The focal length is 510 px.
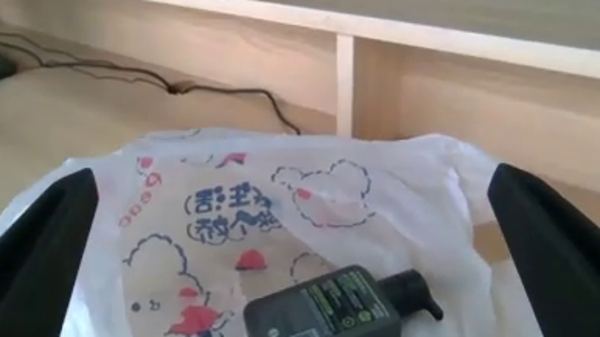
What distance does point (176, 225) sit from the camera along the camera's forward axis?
0.43 m

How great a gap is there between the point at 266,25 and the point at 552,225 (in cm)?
59.4

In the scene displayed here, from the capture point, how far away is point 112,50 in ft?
2.93

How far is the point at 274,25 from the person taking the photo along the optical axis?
2.142 feet

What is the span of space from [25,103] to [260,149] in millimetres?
521

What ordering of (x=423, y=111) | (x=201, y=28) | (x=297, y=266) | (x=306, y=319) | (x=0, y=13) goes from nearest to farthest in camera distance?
(x=306, y=319) < (x=297, y=266) < (x=423, y=111) < (x=201, y=28) < (x=0, y=13)

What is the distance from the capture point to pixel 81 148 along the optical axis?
2.092 ft

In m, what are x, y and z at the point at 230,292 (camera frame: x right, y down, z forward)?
(-0.056, 0.102, 0.410)

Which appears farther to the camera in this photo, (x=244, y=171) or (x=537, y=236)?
(x=244, y=171)

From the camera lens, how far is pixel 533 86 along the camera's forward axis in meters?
0.50

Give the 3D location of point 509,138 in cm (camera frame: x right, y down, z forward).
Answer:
(20.8, -2.9, 53.3)

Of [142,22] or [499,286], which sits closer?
[499,286]

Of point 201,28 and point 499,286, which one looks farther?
point 201,28

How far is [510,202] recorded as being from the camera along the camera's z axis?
11.7 cm

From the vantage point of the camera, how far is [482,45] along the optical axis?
1.282 feet

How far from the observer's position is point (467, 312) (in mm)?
358

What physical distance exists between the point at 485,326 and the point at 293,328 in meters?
0.12

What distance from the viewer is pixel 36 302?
8.4cm

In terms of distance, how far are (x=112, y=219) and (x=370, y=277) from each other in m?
0.19

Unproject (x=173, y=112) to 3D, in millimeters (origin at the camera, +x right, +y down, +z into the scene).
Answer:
(-175, -77, 706)

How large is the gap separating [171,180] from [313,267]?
0.14 metres

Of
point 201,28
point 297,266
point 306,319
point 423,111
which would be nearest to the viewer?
point 306,319

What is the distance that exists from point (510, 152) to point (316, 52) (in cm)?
24.8
